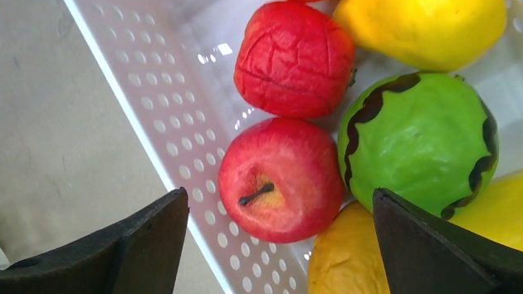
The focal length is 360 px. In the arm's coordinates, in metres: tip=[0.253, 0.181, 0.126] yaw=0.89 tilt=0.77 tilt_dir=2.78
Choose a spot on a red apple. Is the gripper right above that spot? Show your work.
Red apple: at (281, 186)
Going straight down, the gripper lands at: (304, 186)
Error right in the image ≈ -0.012 m
Error up in the image ≈ -0.001 m
Image right, in the arm's axes = (cos(yaw), sin(yaw)) = (cos(0.89), sin(0.89)) = (0.629, 0.777)
Image up, in the arm's axes = (-sin(yaw), cos(yaw)) = (-0.777, 0.629)
Move = error right × image right + error up × image up = -0.012 × (0.629, 0.777) + (-0.001) × (-0.777, 0.629) = (-0.007, -0.010) m
Goal = tip + move = (0.253, 0.181) + (-0.007, -0.010) = (0.246, 0.171) m
Length of the move = √((-0.007)² + (-0.010)²) = 0.012 m
Lined up (within 0.02 m)? 0.012 < 0.02, so yes
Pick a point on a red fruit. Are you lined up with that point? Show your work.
Red fruit: at (296, 51)
Going straight down, the gripper lands at: (304, 186)
Error right in the image ≈ -0.004 m
Error up in the image ≈ 0.070 m
Image right, in the arm's axes = (cos(yaw), sin(yaw)) = (cos(0.89), sin(0.89)) = (0.629, 0.777)
Image up, in the arm's axes = (-sin(yaw), cos(yaw)) = (-0.777, 0.629)
Move = error right × image right + error up × image up = -0.004 × (0.629, 0.777) + 0.070 × (-0.777, 0.629) = (-0.057, 0.041) m
Goal = tip + move = (0.253, 0.181) + (-0.057, 0.041) = (0.196, 0.222) m
Length of the move = √((-0.057)² + 0.041²) = 0.070 m
Lined up (within 0.02 m)? 0.070 ≥ 0.02, so no
